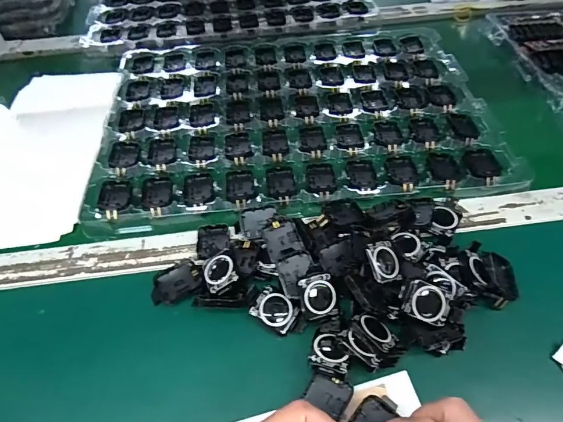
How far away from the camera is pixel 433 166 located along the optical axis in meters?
0.426

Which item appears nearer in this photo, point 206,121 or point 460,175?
point 460,175

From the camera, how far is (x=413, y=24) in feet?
2.073

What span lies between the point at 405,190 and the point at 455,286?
123mm

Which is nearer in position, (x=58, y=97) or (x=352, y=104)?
(x=352, y=104)

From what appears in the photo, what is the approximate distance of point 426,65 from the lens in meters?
0.548

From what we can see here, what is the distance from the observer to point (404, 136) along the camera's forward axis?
46.0cm

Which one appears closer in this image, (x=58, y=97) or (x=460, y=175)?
(x=460, y=175)

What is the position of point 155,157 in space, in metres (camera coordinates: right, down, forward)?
(-0.151, -0.065, 0.444)

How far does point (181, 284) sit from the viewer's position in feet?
1.131

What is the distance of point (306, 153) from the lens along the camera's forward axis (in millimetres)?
443

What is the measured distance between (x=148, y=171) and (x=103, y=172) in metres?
0.057

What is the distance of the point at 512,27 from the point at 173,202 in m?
0.596

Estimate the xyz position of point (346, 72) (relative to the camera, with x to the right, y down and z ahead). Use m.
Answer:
(0.095, -0.203, 0.544)

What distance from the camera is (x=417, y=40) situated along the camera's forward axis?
0.589 m

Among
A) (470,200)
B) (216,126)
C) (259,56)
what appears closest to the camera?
(470,200)

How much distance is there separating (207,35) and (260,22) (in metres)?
0.093

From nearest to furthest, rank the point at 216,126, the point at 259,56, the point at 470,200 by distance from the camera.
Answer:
the point at 470,200, the point at 216,126, the point at 259,56

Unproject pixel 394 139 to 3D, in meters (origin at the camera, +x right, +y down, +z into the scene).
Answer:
(0.139, -0.088, 0.458)

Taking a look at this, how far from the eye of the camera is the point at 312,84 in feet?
1.725

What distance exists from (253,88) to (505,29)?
1.378ft

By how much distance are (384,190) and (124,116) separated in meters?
0.352

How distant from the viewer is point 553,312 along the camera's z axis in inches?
13.16
